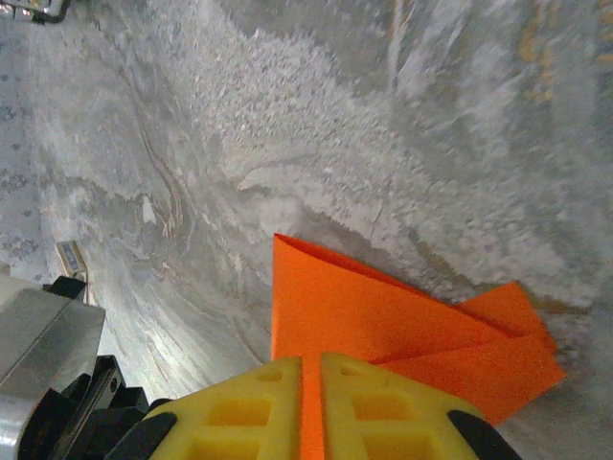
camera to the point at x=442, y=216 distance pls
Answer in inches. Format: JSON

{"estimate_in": 3.5}

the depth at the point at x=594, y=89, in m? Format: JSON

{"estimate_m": 0.064}

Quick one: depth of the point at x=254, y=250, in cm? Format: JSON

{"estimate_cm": 15.1}

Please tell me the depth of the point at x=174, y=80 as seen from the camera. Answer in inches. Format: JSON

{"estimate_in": 7.2}

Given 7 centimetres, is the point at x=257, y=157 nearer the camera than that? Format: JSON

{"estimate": false}

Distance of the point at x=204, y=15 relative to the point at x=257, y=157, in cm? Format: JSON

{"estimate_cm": 6.7}

